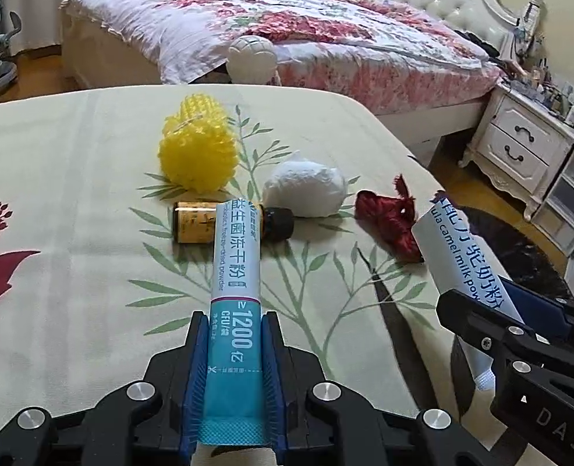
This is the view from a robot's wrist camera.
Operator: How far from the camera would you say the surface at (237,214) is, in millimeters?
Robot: 144 millimeters.
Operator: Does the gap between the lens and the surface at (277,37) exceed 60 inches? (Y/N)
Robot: N.
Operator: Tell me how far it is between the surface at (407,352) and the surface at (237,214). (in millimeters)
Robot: 123 millimeters.
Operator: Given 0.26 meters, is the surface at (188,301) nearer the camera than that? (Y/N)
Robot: Y.
